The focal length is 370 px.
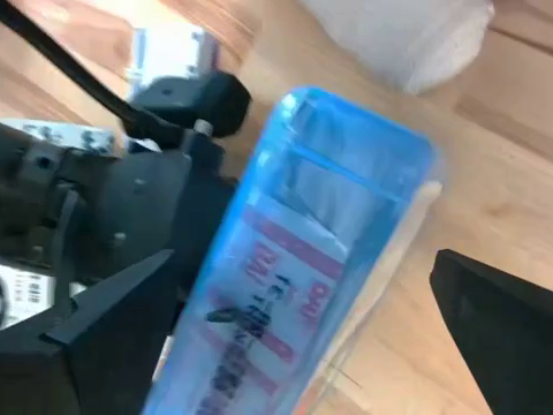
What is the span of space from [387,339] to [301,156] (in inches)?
6.77

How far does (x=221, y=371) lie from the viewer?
10.6cm

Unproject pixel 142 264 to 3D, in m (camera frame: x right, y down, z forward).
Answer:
(-0.033, 0.014, 0.092)

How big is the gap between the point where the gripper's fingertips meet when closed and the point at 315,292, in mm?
13

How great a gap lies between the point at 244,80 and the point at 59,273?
169mm

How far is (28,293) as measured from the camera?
28.1 cm

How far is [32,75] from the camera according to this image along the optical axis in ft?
1.106

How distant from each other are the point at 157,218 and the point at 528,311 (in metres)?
0.106

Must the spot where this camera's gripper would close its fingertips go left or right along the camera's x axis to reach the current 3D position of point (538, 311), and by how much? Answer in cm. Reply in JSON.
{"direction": "right", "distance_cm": 3.7}

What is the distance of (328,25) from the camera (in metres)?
0.198

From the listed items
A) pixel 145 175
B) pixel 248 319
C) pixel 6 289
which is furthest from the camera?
pixel 6 289

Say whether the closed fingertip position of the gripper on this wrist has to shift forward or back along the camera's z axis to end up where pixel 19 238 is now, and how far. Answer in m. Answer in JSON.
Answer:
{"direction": "forward", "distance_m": 0.029}

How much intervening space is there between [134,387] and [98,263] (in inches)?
2.59

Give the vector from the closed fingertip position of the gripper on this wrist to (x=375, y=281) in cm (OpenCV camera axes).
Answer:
(4.8, 2.6, 11.7)

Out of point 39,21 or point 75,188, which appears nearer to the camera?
point 75,188

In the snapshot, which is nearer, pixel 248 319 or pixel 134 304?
pixel 134 304

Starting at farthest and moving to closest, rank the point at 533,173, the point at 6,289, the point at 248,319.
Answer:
the point at 6,289, the point at 533,173, the point at 248,319

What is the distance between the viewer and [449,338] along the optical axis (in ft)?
0.694

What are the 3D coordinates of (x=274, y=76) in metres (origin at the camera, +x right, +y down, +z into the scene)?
(-0.001, -0.085, 0.242)

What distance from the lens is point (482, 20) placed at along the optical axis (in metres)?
0.164

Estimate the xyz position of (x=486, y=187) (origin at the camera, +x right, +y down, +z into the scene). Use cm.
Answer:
(11.3, -1.1, 19.8)

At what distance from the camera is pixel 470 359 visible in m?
0.089

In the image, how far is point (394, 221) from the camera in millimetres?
92

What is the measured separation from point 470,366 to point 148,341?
77mm

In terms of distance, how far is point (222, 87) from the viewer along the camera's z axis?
0.193 metres

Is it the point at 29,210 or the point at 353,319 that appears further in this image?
the point at 353,319
